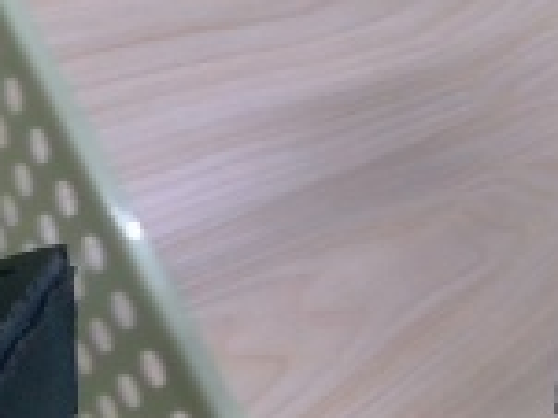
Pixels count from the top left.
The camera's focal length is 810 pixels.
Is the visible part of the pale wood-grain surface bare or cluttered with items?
The visible wood-grain surface is mostly bare.
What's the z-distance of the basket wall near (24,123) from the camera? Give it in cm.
19.7 cm
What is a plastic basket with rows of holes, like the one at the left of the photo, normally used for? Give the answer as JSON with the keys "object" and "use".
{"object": "plastic basket", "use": "holding and storing items"}
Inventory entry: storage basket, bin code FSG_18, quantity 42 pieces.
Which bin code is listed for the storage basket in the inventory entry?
The bin code listed for the storage basket is FSG_18.
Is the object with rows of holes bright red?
No, it is green.
